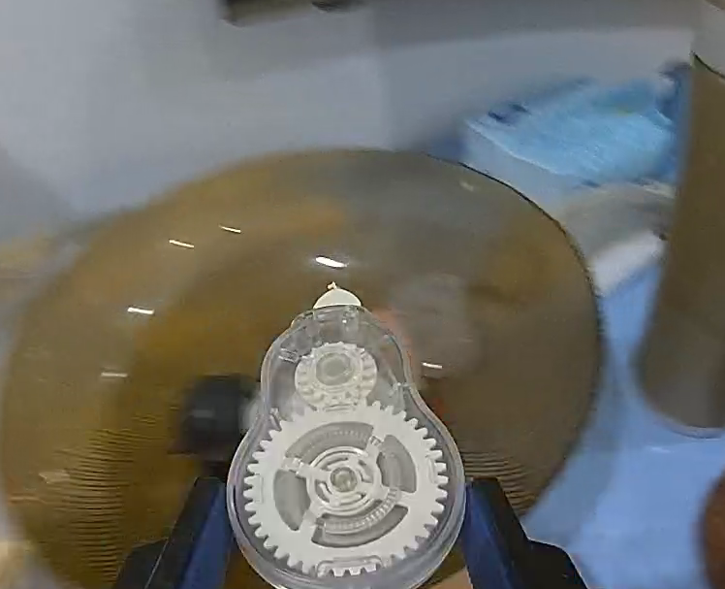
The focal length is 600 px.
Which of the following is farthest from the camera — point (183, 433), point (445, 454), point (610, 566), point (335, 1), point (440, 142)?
point (440, 142)

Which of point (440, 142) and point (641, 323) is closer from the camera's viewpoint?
point (641, 323)

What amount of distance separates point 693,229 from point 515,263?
0.096 meters

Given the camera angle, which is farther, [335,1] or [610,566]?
[335,1]

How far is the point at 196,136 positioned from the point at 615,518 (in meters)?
0.388

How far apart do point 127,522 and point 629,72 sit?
1.693 ft

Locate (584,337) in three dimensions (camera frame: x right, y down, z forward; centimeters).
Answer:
(9.2, 1.7, 23.3)

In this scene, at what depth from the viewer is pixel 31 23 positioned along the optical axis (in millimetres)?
351

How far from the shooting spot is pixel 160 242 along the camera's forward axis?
32.3 centimetres

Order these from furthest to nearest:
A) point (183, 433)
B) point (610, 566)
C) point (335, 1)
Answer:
1. point (335, 1)
2. point (183, 433)
3. point (610, 566)

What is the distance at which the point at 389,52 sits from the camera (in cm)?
43.4

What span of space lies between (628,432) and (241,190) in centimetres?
24.4

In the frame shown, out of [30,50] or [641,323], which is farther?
[30,50]

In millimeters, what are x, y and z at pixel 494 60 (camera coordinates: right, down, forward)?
(108, -191, 452)

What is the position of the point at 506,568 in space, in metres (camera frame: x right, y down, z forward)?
(0.023, 0.043, 0.086)

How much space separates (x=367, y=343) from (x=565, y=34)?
0.417m

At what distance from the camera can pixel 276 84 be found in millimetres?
432

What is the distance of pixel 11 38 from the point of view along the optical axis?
0.352 m

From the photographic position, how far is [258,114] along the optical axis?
1.456 feet

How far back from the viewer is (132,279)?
31.7cm

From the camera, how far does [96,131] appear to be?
1.371 feet

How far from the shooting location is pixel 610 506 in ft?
0.797

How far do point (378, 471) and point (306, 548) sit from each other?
22 millimetres
